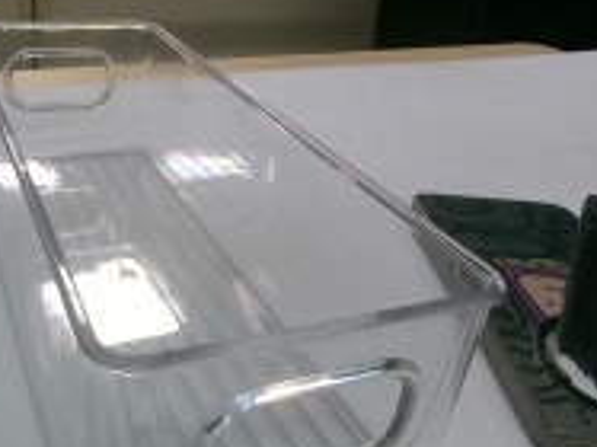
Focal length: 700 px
Looking through the camera, pixel (336, 71) is about 576 mm away.
A straight line from pixel (515, 237) to pixel (116, 33) would be 213 mm long.
The scene depth at pixel (285, 193) is 247 mm.
The image puts pixel (585, 180) at a depth of 437 mm.
